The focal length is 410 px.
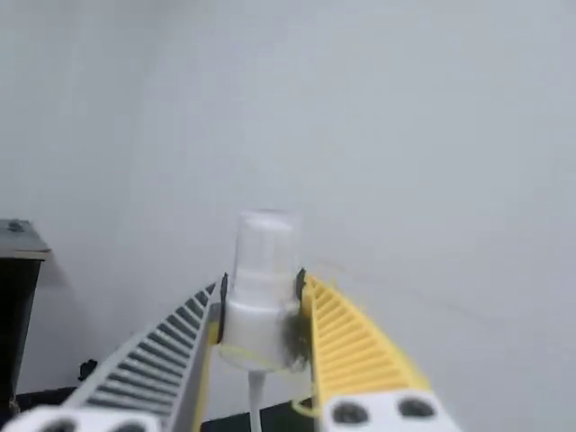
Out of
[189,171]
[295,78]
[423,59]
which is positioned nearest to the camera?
[423,59]

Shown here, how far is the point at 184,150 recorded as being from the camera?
3.054 feet

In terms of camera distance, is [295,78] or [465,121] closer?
[465,121]

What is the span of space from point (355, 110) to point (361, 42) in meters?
0.11

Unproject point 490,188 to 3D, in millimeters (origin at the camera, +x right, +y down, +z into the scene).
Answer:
(260, -28, 500)

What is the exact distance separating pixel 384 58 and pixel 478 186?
9.77 inches

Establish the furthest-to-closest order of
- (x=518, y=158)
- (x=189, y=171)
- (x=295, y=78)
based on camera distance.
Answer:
(x=189, y=171)
(x=295, y=78)
(x=518, y=158)

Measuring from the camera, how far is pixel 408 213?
0.57 m

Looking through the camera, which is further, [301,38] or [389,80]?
[301,38]

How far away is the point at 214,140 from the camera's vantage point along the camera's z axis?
87.0 centimetres

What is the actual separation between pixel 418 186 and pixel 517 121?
137 mm

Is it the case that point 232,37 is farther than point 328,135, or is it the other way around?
point 232,37

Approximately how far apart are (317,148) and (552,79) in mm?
333

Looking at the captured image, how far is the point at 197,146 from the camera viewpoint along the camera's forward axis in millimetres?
904

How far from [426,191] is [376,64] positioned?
220 mm

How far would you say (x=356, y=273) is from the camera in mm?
607

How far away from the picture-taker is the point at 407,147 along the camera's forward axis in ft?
1.90

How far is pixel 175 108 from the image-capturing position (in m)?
0.97

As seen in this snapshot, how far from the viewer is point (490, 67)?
0.52 meters

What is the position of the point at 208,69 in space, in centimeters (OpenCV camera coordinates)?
(-15.3, -31.4, 90.9)

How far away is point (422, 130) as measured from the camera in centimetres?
56.8

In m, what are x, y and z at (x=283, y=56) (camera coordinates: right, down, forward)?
(0.013, -0.291, 0.767)

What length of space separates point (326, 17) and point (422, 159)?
12.79 inches
